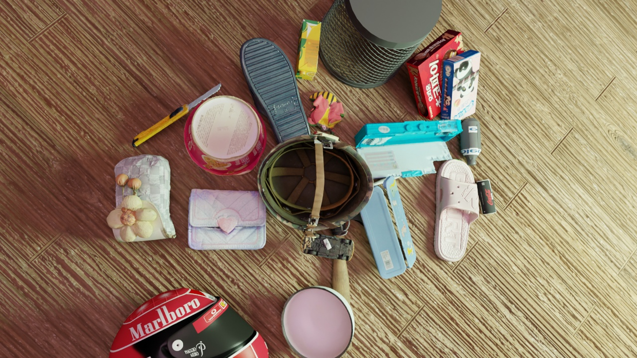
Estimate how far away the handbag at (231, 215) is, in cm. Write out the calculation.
Edge pixels: (188, 219), (266, 219)
True size across the line of sight ≈ 16.2 cm
Size in pixels = 266 − 188 = 78 px
Focal length ≈ 460 px
Distance from the camera = focal length × true size / size in pixels = 460 × 16.2 / 78 = 95.5 cm
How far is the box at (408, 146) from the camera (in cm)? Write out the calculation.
Edge pixels: (354, 137), (462, 130)
True size across the line of sight ≈ 24.3 cm
Size in pixels = √((462 − 354)² + (137 − 130)²) = 108 px
Distance from the camera = focal length × true size / size in pixels = 460 × 24.3 / 108 = 103.5 cm
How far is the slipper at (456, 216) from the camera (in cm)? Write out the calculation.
Edge pixels: (457, 159), (454, 262)
True size across the line of sight ≈ 23.5 cm
Size in pixels = √((457 − 454)² + (262 − 159)²) = 103 px
Distance from the camera = focal length × true size / size in pixels = 460 × 23.5 / 103 = 105.0 cm
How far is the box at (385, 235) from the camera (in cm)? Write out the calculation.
Edge pixels: (374, 183), (399, 274)
True size across the line of sight ≈ 20.5 cm
Size in pixels = √((399 − 374)² + (274 − 183)²) = 94 px
Distance from the camera = focal length × true size / size in pixels = 460 × 20.5 / 94 = 100.3 cm
